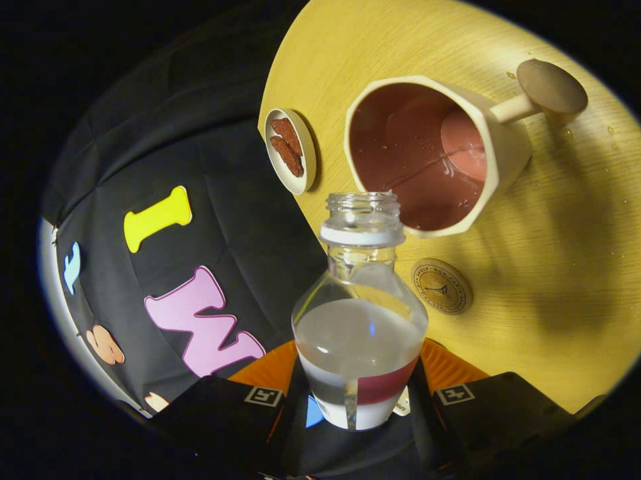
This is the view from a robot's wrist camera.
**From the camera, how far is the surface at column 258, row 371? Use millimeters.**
91 millimeters

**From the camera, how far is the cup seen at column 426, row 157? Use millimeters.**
142 millimeters

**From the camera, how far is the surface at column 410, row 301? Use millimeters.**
83 millimeters

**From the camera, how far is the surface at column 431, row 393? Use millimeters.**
61 millimeters

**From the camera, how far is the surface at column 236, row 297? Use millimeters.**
597 millimeters

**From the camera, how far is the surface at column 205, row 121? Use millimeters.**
708 millimeters

